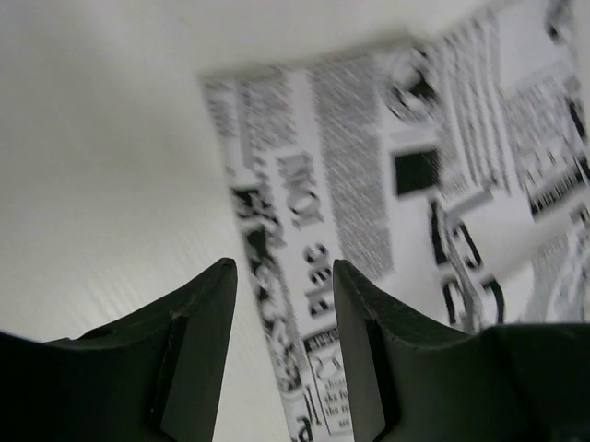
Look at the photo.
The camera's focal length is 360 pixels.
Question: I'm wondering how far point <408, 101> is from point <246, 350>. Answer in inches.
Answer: 7.4 in

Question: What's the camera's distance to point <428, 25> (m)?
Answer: 0.203 m

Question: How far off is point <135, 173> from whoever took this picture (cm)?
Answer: 17.9 cm

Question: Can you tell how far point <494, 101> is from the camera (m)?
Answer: 0.236 m

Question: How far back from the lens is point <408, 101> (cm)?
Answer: 21.6 cm

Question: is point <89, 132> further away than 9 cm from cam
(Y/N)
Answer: Y

